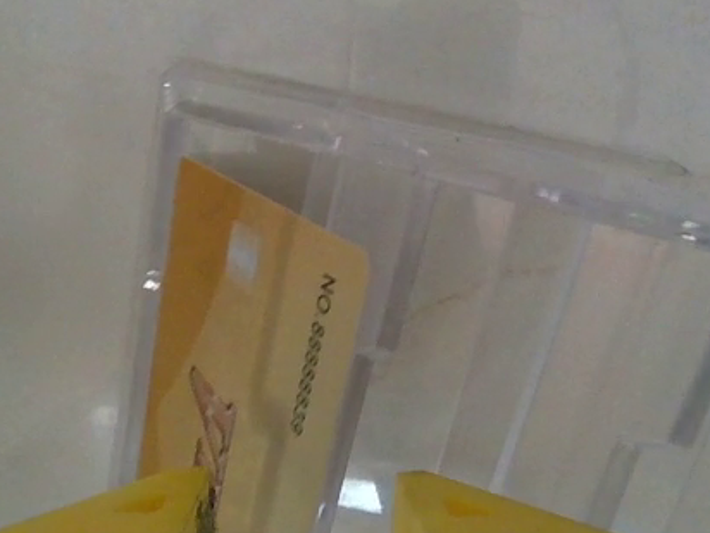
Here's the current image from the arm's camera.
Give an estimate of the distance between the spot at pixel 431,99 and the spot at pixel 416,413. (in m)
Estimated: 0.063 m.
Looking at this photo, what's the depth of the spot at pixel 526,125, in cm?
Somewhere near 12.3 cm.
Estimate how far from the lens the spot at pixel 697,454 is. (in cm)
Looks like 13.7 cm.
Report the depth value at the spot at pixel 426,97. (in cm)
The depth is 12.4 cm.
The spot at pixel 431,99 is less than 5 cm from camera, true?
no
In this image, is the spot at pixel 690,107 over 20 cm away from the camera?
no
